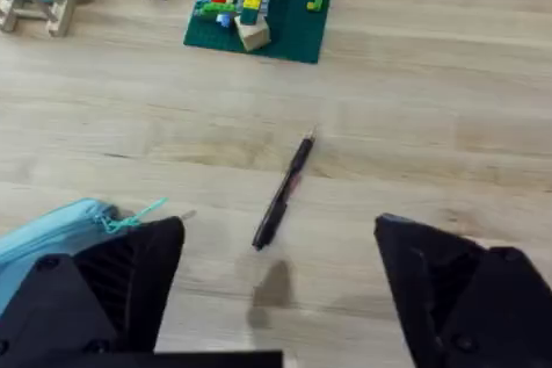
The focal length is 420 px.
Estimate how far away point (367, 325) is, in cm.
40.6
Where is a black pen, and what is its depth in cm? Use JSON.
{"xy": [283, 193], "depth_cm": 44.1}
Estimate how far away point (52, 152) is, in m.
0.48
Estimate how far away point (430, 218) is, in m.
0.43
